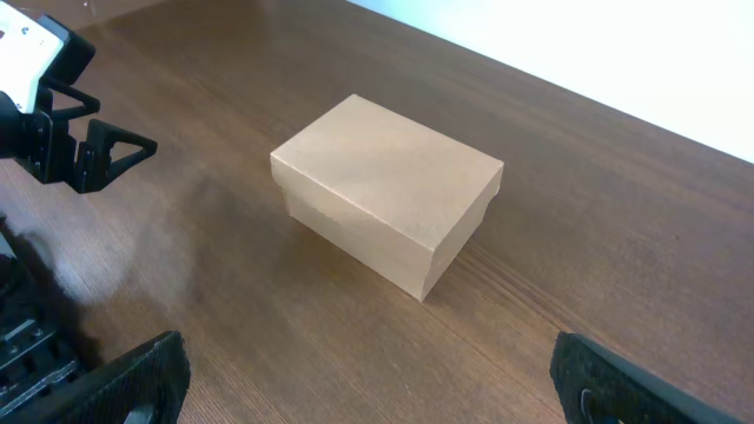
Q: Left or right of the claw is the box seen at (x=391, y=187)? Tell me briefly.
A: That's right.
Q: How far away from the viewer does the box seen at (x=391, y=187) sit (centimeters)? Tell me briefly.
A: Approximately 36.1 centimeters.
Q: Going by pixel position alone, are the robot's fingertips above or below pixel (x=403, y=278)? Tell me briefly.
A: The robot's fingertips appear below pixel (x=403, y=278) in the photo.
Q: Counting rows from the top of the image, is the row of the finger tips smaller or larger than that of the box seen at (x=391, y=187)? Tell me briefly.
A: The row number is larger for the finger tips.
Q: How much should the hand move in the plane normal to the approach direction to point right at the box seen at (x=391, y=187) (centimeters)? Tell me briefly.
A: Move the gripper 1.5 centimeters right and 5.9 centimeters down.
